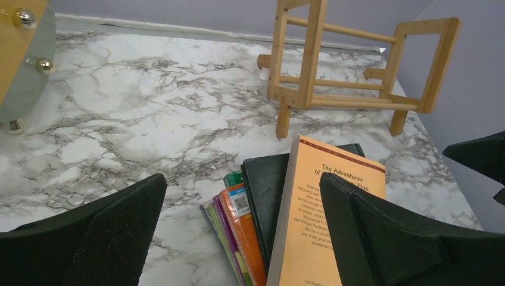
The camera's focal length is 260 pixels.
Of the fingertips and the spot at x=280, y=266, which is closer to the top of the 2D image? The fingertips.
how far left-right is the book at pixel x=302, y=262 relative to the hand 1.8 inches to the right.
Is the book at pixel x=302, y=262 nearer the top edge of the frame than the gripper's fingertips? No.
